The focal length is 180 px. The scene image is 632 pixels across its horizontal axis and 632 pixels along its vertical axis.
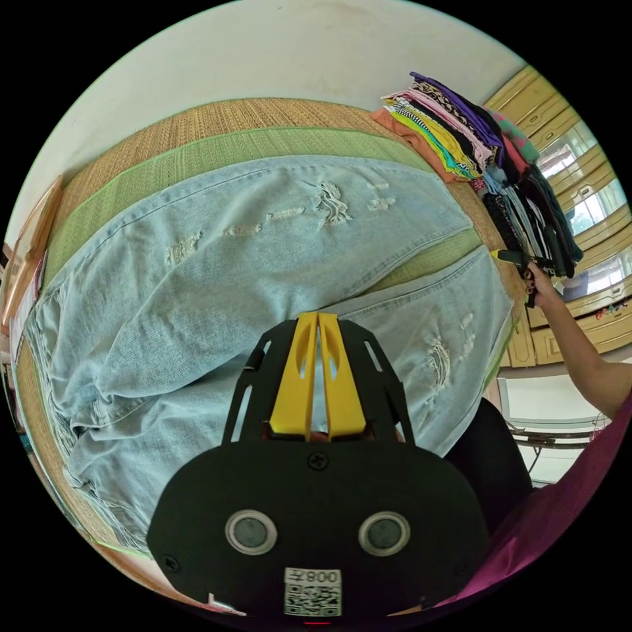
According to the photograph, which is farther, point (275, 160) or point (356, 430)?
point (275, 160)

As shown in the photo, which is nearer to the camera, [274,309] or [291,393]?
[291,393]

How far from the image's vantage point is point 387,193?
317 millimetres

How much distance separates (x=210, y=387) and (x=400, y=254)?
0.331 meters

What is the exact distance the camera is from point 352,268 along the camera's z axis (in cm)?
24.5

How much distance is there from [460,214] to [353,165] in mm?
372

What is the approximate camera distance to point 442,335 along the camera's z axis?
272mm

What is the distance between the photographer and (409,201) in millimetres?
336

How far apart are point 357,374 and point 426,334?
0.770ft

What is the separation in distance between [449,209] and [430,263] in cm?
27.3

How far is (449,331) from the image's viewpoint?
28.1 cm

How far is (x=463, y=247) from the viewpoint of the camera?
37.8 cm

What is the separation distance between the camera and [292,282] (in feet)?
0.663

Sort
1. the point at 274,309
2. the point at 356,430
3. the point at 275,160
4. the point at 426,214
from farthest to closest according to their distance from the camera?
the point at 426,214, the point at 275,160, the point at 274,309, the point at 356,430

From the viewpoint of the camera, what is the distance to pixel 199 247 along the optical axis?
198 millimetres

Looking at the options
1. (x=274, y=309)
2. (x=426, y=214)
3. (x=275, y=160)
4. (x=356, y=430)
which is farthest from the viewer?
(x=426, y=214)

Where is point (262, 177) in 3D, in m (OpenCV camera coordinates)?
(-0.095, -0.237, 0.244)

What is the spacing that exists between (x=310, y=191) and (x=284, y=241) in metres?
0.114

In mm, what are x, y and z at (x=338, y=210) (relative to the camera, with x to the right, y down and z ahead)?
(30, -177, 269)

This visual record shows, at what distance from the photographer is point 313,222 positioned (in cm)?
25.2

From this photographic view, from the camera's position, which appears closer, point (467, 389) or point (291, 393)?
point (291, 393)

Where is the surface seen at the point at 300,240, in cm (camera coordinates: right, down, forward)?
(-2.7, -11.0, 24.0)

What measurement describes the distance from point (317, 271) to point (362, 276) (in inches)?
2.52
